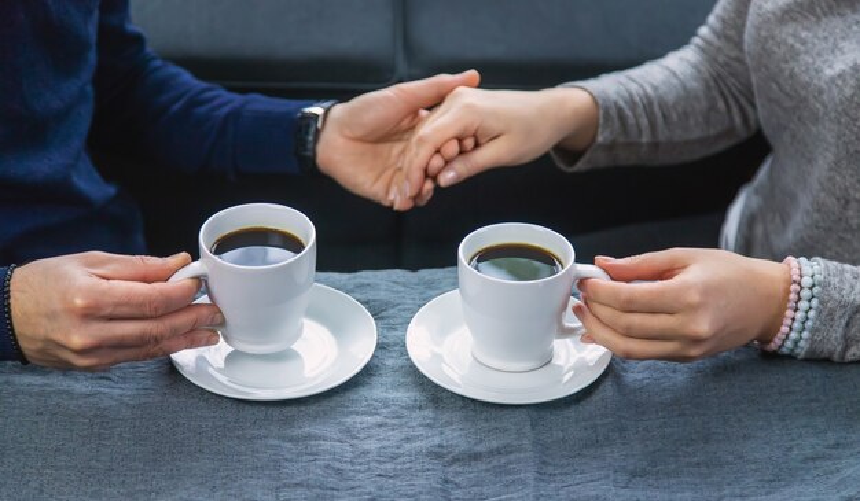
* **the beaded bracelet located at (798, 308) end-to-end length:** 2.7 in
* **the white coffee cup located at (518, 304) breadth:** 3.9 in
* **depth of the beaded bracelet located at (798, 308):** 42.6 in
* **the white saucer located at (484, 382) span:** 5.2 in
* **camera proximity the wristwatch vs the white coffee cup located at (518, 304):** the white coffee cup
